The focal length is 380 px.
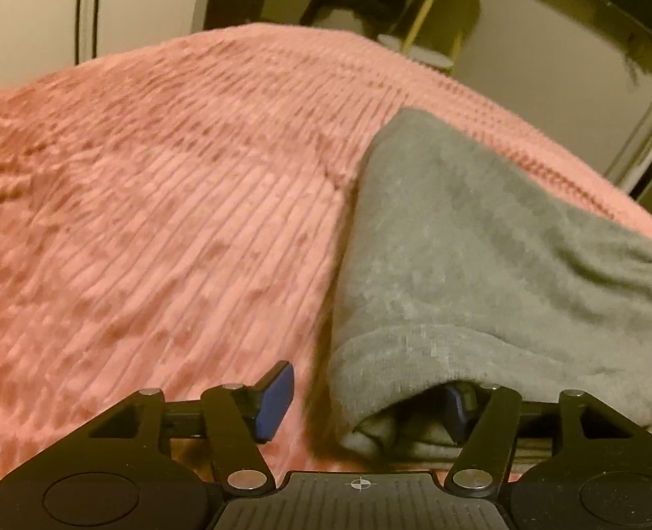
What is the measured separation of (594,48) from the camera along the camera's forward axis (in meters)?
1.29

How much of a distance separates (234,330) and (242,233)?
0.245 feet

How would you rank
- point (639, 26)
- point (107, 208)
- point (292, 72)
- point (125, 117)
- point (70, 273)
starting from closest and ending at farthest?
point (70, 273), point (107, 208), point (125, 117), point (292, 72), point (639, 26)

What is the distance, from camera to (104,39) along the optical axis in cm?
86.8

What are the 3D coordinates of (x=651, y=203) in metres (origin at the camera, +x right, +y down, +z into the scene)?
(1.498, -0.306, 1.249)

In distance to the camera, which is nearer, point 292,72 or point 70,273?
point 70,273

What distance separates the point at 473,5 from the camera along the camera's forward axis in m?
1.51

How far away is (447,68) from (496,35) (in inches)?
13.35

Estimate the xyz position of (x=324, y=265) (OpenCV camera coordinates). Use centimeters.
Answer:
(-0.1, 0.0, 25.0)

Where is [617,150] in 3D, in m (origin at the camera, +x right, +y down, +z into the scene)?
(1.509, -0.624, 1.477)

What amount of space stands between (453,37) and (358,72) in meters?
1.58

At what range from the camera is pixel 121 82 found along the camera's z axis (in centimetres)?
35.3

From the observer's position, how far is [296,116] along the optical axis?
0.38m

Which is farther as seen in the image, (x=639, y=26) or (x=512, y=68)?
(x=512, y=68)

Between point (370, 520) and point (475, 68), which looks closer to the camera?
point (370, 520)

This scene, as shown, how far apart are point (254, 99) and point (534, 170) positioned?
1.196 ft

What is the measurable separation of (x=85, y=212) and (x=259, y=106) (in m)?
0.22

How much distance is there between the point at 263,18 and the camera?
211.4 cm

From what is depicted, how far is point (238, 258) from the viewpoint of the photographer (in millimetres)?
235

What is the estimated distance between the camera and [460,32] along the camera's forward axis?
1601mm

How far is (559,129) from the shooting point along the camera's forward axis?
1628mm

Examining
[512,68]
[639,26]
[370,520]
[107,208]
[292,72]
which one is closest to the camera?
[370,520]

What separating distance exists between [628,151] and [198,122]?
79.47 inches
